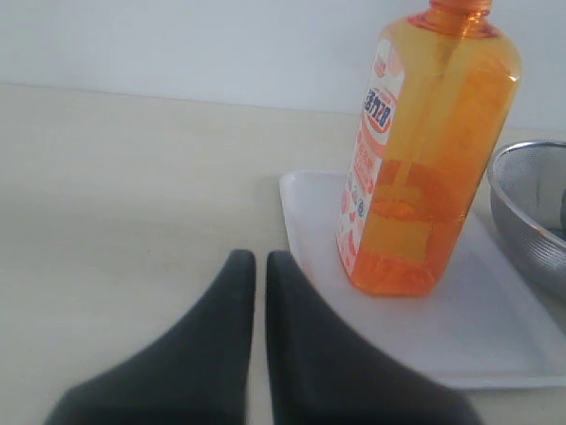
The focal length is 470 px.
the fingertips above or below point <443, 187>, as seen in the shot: Below.
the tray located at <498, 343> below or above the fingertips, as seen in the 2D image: Below.
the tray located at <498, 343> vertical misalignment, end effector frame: Down: 16.1 cm.
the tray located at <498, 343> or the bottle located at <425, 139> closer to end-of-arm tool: The bottle.
